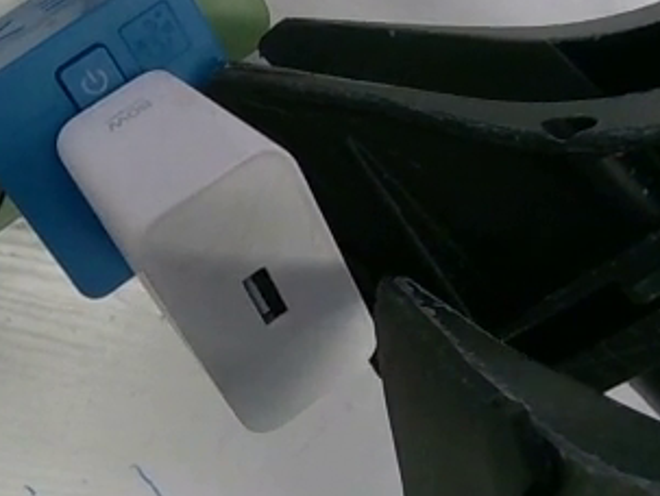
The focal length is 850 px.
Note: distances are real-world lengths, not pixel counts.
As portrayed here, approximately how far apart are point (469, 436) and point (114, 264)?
11.3 cm

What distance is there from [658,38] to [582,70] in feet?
0.058

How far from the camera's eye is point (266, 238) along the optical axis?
0.475 ft

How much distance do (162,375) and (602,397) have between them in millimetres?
231

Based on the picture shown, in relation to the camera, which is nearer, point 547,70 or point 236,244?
point 236,244

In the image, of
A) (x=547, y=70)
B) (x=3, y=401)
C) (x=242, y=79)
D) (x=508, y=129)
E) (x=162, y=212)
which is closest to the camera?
(x=162, y=212)

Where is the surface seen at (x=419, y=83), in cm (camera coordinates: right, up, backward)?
(2.2, 4.1, -21.4)

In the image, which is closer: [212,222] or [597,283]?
[212,222]

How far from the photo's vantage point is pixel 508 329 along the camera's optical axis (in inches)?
6.78

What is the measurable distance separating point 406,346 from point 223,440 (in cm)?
21.3

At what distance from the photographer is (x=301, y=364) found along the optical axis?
15.7cm

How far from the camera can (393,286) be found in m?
0.144

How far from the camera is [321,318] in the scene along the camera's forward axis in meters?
0.156

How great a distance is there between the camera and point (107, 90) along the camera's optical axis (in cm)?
18.0

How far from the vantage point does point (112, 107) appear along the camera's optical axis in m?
0.171

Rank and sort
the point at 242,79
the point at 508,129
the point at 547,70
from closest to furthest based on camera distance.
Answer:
the point at 508,129 → the point at 242,79 → the point at 547,70

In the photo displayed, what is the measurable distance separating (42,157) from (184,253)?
5.9 centimetres

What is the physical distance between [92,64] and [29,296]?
0.127 meters

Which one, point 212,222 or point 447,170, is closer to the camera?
point 212,222

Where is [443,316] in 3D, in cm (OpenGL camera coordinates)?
(1.6, -1.0, -12.7)

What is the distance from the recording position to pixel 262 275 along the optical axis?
147 mm

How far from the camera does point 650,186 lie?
155 mm

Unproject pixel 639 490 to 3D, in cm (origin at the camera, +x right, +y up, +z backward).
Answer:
(2.3, -1.8, -6.8)
